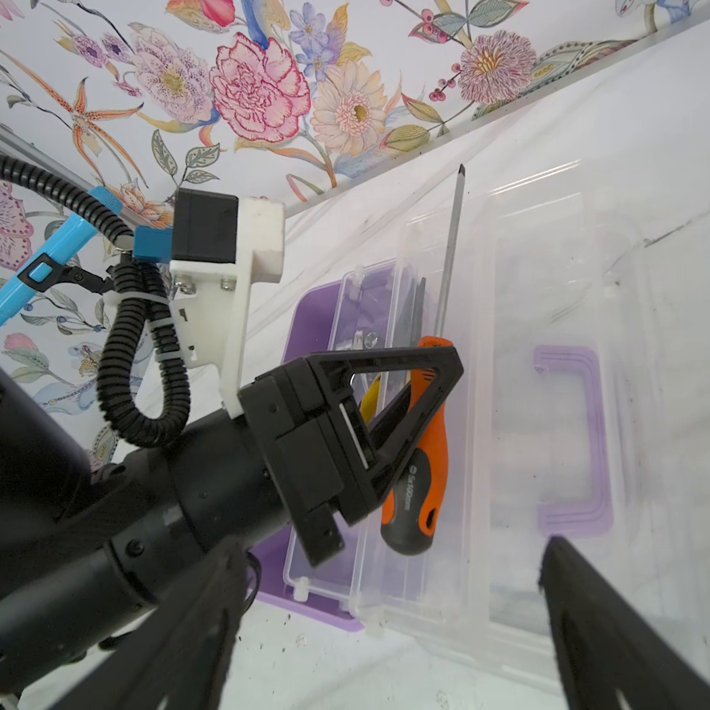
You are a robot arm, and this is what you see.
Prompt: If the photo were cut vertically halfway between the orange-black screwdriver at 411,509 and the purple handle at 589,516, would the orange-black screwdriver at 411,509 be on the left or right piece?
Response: Left

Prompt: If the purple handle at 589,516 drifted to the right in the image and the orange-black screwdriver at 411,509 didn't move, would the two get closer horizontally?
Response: No

